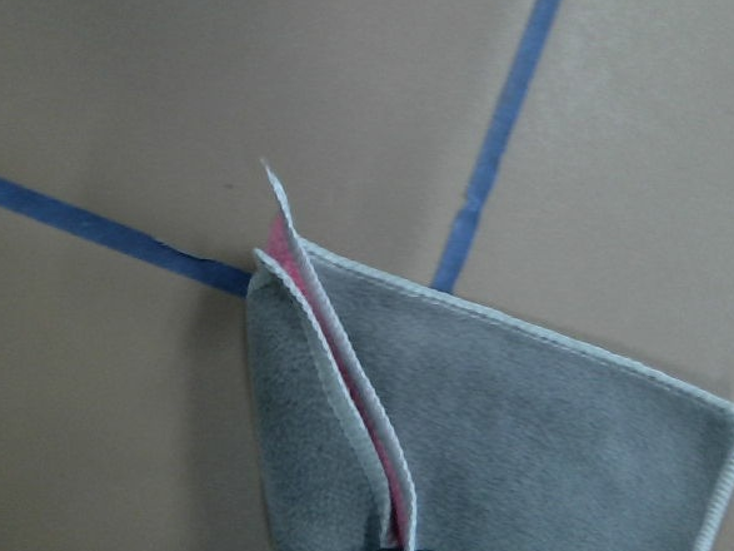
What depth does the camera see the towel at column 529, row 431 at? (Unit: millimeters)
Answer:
approx. 233 mm
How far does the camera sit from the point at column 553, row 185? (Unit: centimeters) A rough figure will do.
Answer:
approx. 24 cm
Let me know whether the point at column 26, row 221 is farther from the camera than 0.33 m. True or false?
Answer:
false
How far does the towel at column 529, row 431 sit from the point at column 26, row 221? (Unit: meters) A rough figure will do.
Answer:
approx. 0.21 m
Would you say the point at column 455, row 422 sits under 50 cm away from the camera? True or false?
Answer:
true
